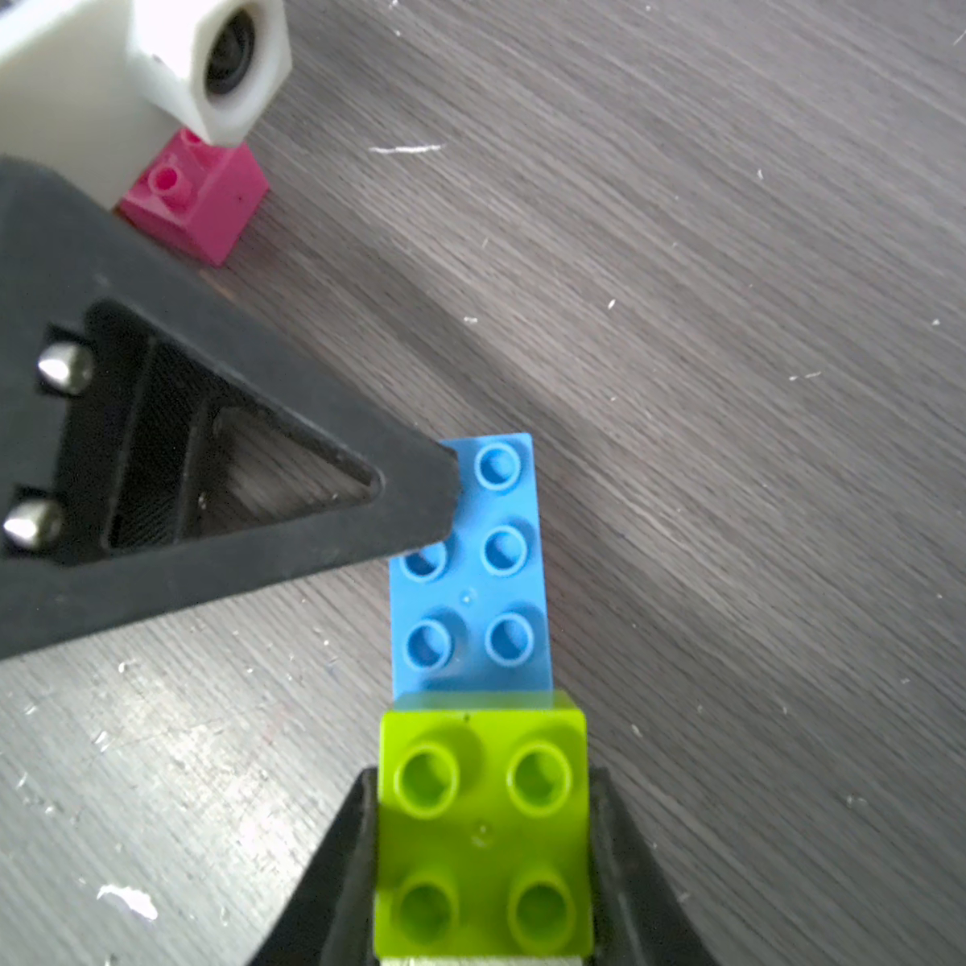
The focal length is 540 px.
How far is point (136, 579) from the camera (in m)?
0.081
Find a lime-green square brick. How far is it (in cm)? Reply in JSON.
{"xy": [482, 759], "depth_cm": 8.1}
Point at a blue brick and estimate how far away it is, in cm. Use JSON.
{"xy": [466, 588], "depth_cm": 10.4}
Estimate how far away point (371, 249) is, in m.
0.167
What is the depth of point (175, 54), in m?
0.099
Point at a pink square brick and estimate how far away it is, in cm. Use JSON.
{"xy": [192, 199], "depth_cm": 15.2}
